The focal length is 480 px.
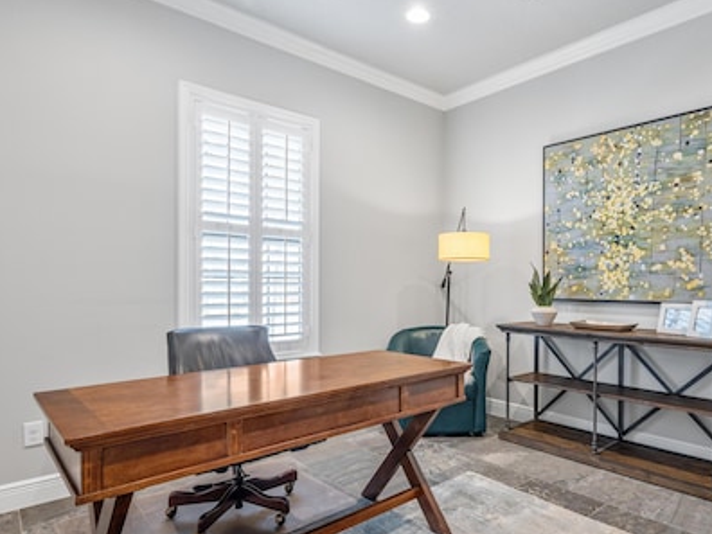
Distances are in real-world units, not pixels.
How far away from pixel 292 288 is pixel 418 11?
85.9 inches

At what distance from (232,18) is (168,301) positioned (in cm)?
200

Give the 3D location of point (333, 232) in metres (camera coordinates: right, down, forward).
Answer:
(-0.16, -0.28, 4.12)

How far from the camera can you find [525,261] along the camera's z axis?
403cm

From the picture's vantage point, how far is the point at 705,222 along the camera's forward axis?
2.82 meters

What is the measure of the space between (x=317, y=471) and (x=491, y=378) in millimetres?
1945

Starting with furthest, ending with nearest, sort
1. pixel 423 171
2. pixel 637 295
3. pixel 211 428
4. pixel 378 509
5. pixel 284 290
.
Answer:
pixel 423 171, pixel 284 290, pixel 637 295, pixel 378 509, pixel 211 428

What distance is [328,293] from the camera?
4071mm

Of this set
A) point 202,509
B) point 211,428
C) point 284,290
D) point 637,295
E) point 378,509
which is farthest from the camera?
point 284,290

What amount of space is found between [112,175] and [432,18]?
2337mm

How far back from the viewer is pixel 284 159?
12.6ft

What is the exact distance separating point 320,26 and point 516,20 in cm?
141

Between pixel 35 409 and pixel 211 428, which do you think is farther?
pixel 35 409

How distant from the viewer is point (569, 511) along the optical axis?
2.38 meters

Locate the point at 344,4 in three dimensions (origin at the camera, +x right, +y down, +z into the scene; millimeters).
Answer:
(-50, -1747, 3366)

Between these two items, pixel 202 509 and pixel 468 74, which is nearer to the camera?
pixel 202 509

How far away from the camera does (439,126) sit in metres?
4.89

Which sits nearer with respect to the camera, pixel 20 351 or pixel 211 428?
pixel 211 428

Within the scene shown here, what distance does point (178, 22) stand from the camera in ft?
11.3

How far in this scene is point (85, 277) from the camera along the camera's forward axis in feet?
10.1

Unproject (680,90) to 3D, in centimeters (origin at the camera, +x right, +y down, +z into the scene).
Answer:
(220, -119, 303)

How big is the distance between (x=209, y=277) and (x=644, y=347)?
3.07 meters

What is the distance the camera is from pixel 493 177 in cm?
437
